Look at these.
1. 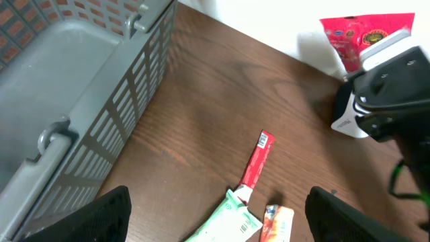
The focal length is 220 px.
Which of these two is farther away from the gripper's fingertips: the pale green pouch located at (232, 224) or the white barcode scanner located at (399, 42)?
The pale green pouch.
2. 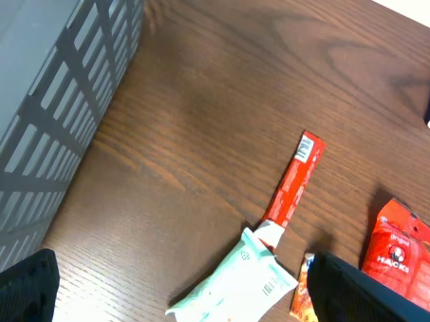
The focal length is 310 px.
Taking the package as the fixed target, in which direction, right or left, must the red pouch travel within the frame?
Left.
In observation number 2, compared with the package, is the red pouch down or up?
Up.
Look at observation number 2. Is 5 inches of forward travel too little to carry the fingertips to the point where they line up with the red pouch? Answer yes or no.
Yes.
